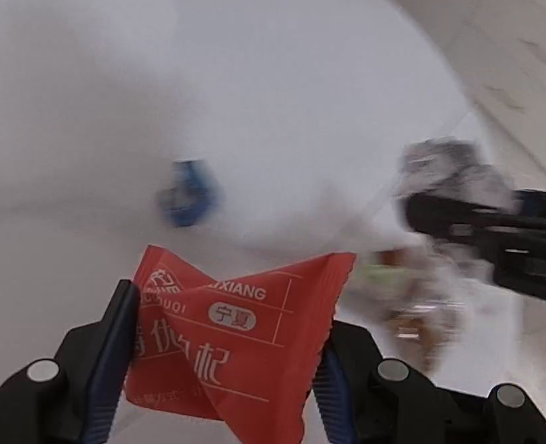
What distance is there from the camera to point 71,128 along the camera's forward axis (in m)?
0.32

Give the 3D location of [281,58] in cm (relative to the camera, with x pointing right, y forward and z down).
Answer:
(1.3, 42.7, -17.7)

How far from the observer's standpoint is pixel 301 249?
316mm

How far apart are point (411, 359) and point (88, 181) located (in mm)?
282

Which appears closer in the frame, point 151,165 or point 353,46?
point 151,165

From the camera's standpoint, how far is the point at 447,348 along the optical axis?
0.31m

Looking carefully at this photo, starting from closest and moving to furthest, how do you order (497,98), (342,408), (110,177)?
1. (342,408)
2. (110,177)
3. (497,98)

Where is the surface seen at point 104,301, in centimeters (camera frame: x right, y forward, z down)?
(-11.1, 25.7, 5.5)

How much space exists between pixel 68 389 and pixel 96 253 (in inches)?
8.60

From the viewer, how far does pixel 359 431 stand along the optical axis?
0.07m

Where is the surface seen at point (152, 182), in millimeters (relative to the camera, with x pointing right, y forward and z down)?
(-94, 312, -31)

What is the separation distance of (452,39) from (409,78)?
154.0 cm

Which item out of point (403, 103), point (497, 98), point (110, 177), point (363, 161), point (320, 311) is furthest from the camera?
point (497, 98)

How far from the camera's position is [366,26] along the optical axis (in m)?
0.51

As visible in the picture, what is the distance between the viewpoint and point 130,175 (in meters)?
0.31

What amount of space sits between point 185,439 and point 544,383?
149.2 centimetres

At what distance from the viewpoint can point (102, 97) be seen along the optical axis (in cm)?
34.1

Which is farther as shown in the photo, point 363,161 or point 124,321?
point 363,161

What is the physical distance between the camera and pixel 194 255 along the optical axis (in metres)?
0.29

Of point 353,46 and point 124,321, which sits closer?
point 124,321

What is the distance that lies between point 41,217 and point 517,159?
6.458 feet

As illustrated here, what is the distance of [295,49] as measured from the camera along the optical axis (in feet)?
1.45

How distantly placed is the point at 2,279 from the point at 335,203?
266mm
